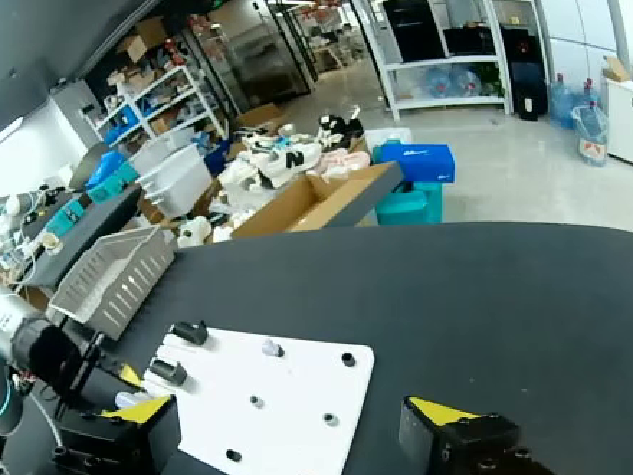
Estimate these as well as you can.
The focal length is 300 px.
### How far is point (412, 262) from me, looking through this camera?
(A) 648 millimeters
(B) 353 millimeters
(B) 353 millimeters

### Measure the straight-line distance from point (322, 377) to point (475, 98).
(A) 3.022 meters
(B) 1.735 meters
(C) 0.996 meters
(A) 3.022 meters

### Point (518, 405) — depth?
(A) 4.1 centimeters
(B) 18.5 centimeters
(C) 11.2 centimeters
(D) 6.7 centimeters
(B) 18.5 centimeters

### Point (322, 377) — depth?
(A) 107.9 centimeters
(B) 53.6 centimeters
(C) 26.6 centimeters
(C) 26.6 centimeters

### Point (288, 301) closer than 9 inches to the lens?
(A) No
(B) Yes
(A) No

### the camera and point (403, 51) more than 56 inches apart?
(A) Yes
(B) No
(A) Yes

